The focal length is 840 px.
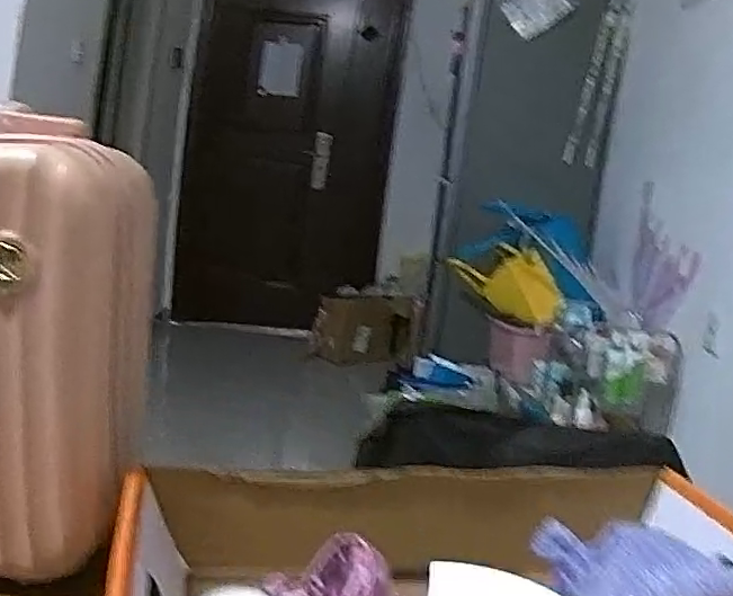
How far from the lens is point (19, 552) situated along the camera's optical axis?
40.8 cm

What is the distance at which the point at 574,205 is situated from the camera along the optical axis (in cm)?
295.1

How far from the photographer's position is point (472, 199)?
294.2 centimetres

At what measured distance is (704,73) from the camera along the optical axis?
200.6cm

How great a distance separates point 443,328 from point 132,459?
2.616m

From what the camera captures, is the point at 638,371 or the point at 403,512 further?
the point at 638,371

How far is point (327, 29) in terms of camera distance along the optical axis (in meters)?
4.556

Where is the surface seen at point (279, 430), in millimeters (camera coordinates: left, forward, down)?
(332, 3151, 491)

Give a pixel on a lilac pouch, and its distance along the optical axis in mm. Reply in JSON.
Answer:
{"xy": [638, 572], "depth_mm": 335}

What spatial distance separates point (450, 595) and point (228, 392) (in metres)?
3.493

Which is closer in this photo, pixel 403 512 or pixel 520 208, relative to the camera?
pixel 403 512

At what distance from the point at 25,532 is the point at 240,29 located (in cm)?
449.4

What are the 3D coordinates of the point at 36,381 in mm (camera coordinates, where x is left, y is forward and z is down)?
(164, 393, 35)

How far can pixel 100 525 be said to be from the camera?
430 mm

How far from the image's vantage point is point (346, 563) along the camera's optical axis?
383mm

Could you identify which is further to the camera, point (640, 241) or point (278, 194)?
point (278, 194)

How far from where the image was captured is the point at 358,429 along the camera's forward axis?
128.56 inches

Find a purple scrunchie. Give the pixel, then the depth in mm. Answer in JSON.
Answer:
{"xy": [343, 589], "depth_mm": 369}

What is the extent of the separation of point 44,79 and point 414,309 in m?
2.213
